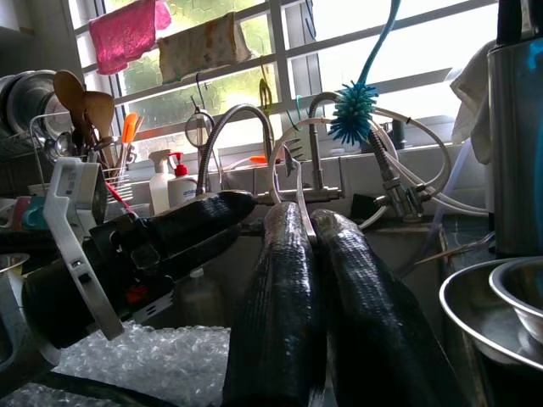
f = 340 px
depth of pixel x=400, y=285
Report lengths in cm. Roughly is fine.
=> 6
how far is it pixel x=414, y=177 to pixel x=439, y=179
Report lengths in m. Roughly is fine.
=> 0.07
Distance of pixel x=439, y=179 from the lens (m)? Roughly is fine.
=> 0.47
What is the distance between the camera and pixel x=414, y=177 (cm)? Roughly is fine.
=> 54
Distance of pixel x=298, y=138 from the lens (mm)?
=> 683
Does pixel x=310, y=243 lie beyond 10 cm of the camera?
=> No
